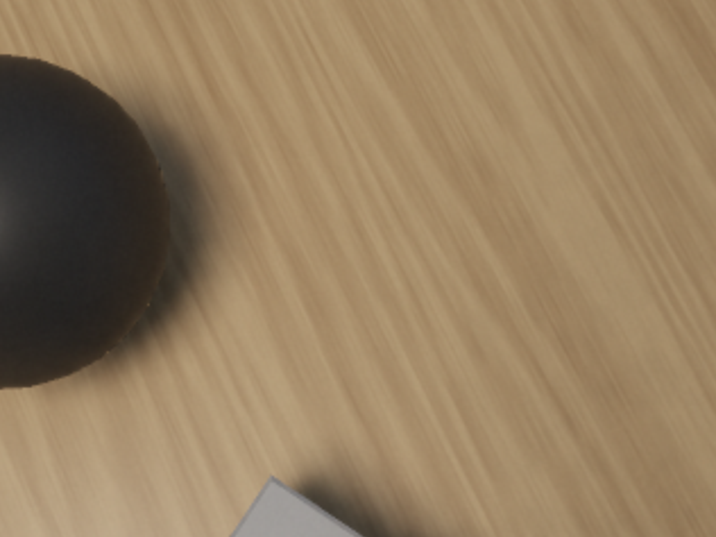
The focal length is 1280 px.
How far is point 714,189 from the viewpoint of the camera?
0.28m

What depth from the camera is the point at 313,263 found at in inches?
10.83

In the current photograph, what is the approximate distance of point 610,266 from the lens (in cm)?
27.4

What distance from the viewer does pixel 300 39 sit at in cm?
28.8

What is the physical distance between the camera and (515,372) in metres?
0.27

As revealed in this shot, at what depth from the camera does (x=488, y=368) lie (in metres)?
0.27

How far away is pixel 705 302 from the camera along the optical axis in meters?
0.27

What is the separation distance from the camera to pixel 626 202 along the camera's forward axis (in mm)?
278
